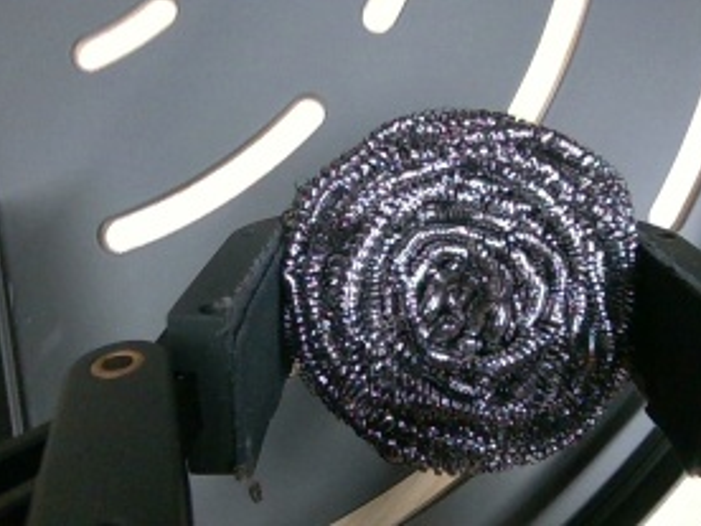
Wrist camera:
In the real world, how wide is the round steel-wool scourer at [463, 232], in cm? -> 5.4 cm wide.
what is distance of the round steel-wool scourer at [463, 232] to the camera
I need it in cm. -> Estimated at 8.2 cm.
